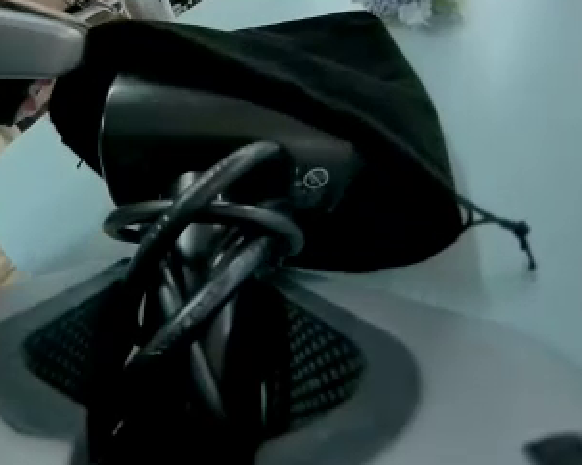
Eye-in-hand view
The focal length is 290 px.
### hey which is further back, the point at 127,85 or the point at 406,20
The point at 406,20

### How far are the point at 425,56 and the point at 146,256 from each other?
30.0 centimetres

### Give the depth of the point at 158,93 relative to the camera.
9.2 centimetres

